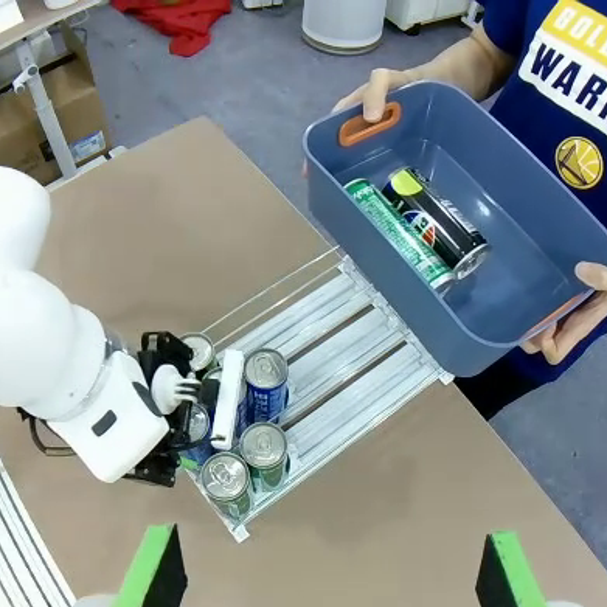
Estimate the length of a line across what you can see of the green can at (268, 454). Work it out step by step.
Real size ~ 4.3 cm
Opposite edges: (249, 463), (285, 447)
Size in the image = sqrt((285 - 249)**2 + (463 - 447)**2) = 39 px
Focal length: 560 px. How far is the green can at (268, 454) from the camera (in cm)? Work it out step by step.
Depth = focal length * real size / size in the image = 560 * 4.3 / 39 = 61.7 cm
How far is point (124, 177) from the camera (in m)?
0.898
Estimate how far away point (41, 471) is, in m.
0.701
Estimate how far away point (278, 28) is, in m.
2.402
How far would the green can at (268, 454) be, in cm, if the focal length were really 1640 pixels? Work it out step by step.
Depth = focal length * real size / size in the image = 1640 * 4.3 / 39 = 180.8 cm
